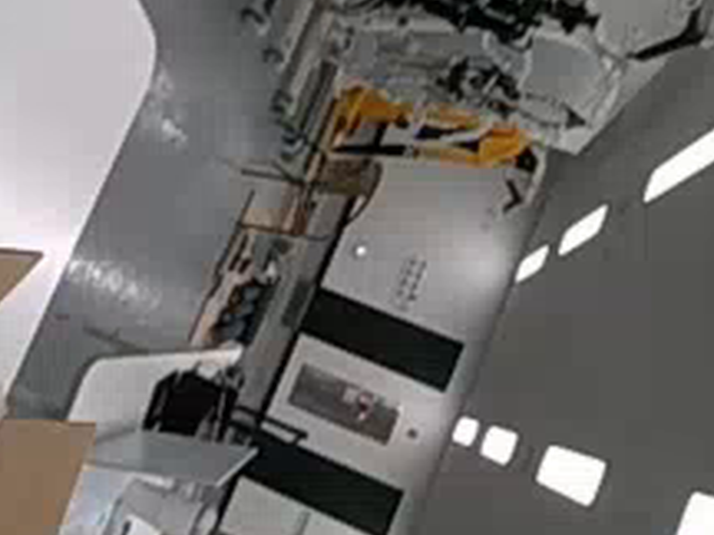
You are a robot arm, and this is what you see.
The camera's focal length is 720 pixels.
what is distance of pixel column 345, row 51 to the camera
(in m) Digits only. 4.785
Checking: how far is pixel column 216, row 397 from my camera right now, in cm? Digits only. 151.8
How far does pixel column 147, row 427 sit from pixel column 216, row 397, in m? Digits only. 0.180
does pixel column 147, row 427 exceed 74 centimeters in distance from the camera yes
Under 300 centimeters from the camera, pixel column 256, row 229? no
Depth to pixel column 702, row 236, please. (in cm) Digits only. 476.6
